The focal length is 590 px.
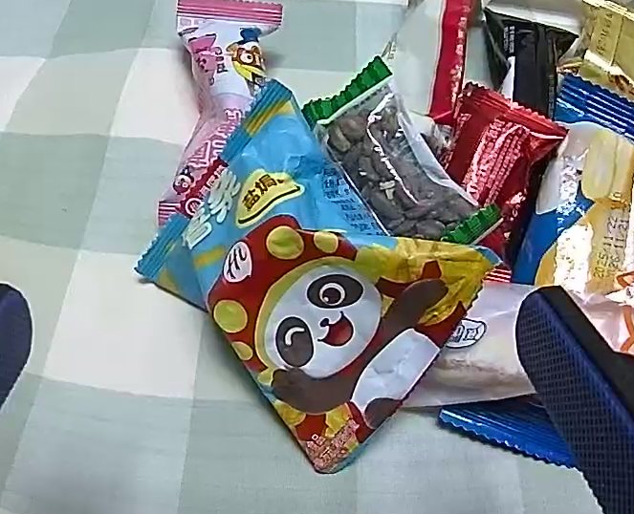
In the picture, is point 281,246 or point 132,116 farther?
point 132,116

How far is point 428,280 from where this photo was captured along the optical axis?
176 millimetres

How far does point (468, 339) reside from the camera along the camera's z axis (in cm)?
19.1

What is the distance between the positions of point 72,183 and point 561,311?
0.689ft

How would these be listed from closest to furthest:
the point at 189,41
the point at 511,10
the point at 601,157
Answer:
the point at 601,157 → the point at 189,41 → the point at 511,10

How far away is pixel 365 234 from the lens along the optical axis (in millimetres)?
178

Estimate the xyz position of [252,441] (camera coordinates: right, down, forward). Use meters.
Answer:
(-0.021, 0.064, 0.194)

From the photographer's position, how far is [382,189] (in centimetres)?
20.6

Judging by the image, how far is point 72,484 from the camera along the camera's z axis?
0.182 meters

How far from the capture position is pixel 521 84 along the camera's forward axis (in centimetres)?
24.9

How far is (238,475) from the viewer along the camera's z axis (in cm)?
18.8

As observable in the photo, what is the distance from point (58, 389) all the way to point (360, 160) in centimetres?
13.7

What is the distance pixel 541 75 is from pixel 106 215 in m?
0.205

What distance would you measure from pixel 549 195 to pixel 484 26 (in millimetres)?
124

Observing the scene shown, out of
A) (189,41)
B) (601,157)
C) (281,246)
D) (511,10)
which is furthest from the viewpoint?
(511,10)

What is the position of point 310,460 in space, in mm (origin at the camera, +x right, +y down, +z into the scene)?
(-1, 69, 193)

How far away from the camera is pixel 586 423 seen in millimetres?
86

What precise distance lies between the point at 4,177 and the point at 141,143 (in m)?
0.066

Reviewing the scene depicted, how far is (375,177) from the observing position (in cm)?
20.7

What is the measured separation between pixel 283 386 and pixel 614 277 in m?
0.121

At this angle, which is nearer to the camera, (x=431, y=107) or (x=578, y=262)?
(x=578, y=262)

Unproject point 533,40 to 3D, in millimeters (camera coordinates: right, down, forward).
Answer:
(110, -103, 266)

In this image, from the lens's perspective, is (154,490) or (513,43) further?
(513,43)
